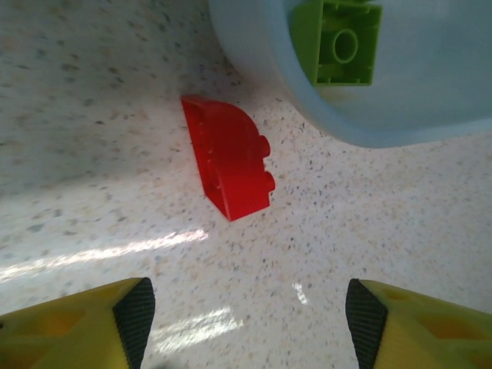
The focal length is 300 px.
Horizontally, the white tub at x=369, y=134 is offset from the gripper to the right.
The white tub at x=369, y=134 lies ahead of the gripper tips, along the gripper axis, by 2 centimetres.
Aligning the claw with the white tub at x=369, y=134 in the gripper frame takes 3 centimetres to the right and 5 centimetres up.
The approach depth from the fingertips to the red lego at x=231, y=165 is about 3 centimetres.
